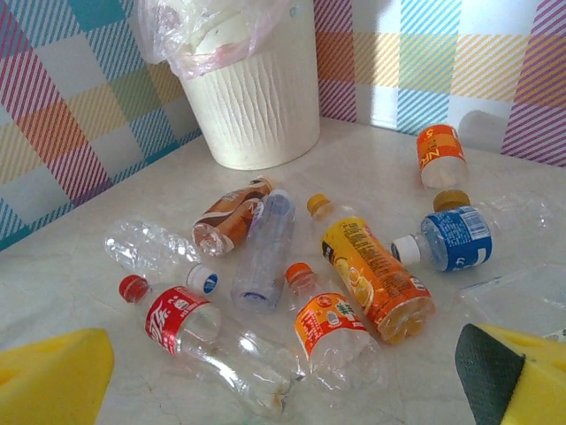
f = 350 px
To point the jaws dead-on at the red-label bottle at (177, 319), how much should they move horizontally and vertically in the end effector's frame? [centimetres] Left by 9.8 centimetres / down by 16.1 centimetres.
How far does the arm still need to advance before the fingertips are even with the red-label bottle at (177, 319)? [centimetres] 18.1 centimetres.
